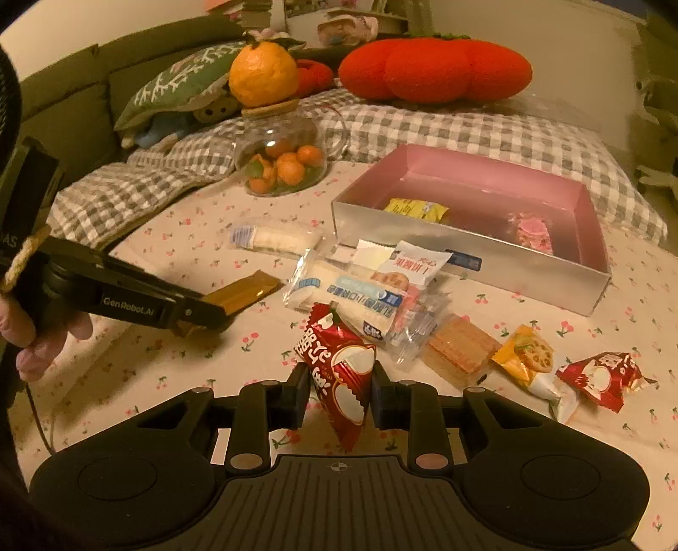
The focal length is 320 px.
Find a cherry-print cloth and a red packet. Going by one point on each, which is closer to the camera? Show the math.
Cherry-print cloth: at (114, 375), depth ≈ 21.7 cm
Red packet: at (340, 362), depth ≈ 12.2 cm
Comparison: 12.2 < 21.7
Closer to the camera: red packet
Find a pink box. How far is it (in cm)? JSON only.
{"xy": [481, 190], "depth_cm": 36.9}
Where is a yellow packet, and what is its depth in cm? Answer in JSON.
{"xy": [429, 211], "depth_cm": 29.9}
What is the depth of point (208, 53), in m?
0.488
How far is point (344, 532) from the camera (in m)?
0.039
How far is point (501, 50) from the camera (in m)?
0.355
